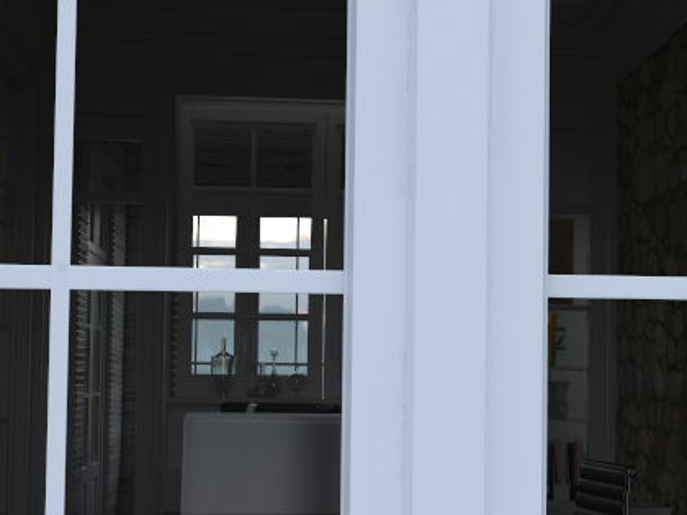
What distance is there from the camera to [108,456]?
392 inches

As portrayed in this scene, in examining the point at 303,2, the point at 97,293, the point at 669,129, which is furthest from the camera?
the point at 97,293

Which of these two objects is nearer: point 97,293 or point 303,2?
point 303,2

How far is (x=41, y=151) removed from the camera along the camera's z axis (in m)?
6.99

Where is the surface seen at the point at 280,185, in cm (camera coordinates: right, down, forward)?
(-31, -36, 740)

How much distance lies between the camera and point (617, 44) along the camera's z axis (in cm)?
683

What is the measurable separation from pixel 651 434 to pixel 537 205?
5114 mm

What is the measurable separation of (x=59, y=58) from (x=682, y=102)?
481 cm

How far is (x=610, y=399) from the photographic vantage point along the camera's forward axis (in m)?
6.99

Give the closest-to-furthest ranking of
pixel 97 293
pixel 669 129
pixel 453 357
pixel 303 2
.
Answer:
1. pixel 453 357
2. pixel 669 129
3. pixel 303 2
4. pixel 97 293

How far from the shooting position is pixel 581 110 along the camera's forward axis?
23.3 ft

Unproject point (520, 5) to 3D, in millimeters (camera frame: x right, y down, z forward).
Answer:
(174, -246, 1412)

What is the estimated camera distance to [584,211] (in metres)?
7.08

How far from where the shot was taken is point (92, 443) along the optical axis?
31.4 ft

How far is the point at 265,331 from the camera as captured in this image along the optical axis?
734cm

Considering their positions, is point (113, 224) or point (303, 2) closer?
point (303, 2)

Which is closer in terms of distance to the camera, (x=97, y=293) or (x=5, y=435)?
(x=5, y=435)

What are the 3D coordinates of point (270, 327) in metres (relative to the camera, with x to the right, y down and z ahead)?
(-0.36, 0.36, 7.34)

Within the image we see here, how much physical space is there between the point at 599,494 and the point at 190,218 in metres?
3.07

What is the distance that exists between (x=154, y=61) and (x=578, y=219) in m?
2.62

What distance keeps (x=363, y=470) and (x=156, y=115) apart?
580 centimetres

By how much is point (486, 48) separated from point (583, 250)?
6.74m

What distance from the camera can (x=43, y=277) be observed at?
4.59ft
